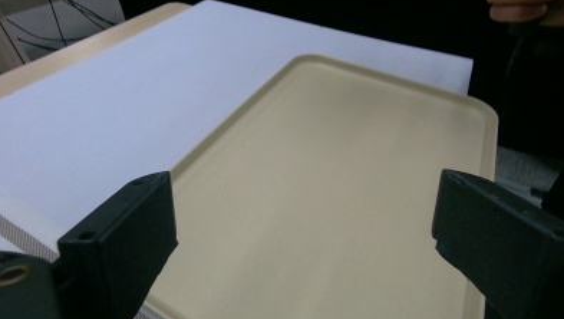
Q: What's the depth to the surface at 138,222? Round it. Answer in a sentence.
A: The depth is 0.07m.
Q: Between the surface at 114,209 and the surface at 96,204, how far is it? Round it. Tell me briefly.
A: Best guess: 0.24m.
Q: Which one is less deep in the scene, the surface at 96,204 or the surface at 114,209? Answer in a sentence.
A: The surface at 114,209 is nearer the lens.
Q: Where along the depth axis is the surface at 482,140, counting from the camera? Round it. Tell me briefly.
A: Roughly 0.35m from the viewpoint.
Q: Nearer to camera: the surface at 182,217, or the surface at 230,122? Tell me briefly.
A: The surface at 182,217, I think.
